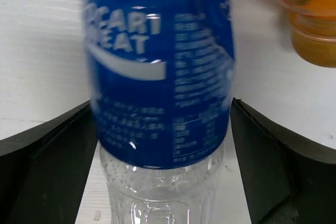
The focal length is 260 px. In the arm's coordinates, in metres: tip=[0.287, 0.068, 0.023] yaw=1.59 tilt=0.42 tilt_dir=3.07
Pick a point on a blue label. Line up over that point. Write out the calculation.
Blue label: pixel (160, 45)
Going straight down, the gripper lands at: (165, 92)
Error right in the image ≈ 0.000 m
Error up in the image ≈ 0.054 m
Image right, in the arm's axes = (cos(yaw), sin(yaw)) = (cos(1.59), sin(1.59)) = (-0.019, 1.000)
Image up, in the arm's axes = (-sin(yaw), cos(yaw)) = (-1.000, -0.019)
Move = error right × image right + error up × image up = 0.000 × (-0.019, 1.000) + 0.054 × (-1.000, -0.019) = (-0.054, -0.001) m
New position = tip + move = (0.287, 0.068) + (-0.054, -0.001) = (0.233, 0.067) m
Length of the move = √((-0.054)² + (-0.001)²) = 0.054 m
Lined up before the move (within 0.02 m)? 0.054 ≥ 0.02, so no
